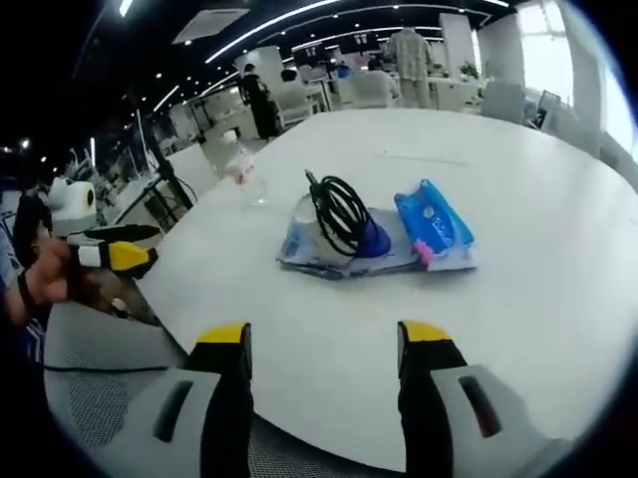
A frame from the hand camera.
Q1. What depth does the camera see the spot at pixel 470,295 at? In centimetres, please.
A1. roughly 20.4 centimetres

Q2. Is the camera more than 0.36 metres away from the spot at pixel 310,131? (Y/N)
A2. Y

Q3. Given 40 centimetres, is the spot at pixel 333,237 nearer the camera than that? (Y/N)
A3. Y

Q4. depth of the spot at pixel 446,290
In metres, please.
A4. roughly 0.219 metres

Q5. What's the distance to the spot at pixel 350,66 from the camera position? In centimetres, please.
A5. roughly 236.4 centimetres

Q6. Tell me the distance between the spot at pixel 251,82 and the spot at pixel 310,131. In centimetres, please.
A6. roughly 297.7 centimetres

